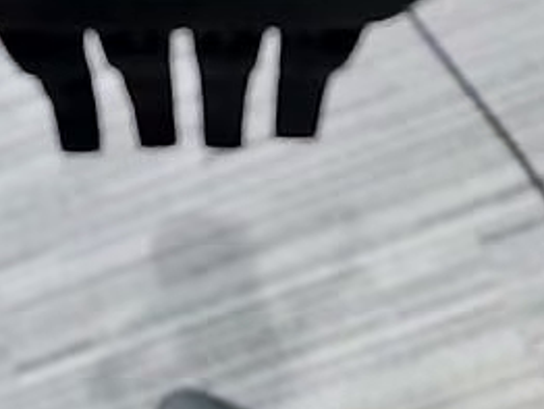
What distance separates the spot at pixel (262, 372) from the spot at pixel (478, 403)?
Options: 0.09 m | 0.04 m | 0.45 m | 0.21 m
0.21 m

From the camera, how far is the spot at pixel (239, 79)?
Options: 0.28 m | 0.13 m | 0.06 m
0.13 m

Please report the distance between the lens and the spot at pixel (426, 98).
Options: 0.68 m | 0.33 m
0.68 m

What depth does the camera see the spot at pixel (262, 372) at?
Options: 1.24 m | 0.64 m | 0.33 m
0.64 m

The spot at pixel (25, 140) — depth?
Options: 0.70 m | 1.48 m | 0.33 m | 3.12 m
0.70 m

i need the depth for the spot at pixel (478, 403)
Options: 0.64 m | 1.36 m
0.64 m

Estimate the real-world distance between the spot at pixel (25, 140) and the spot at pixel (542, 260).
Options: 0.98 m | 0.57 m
0.57 m

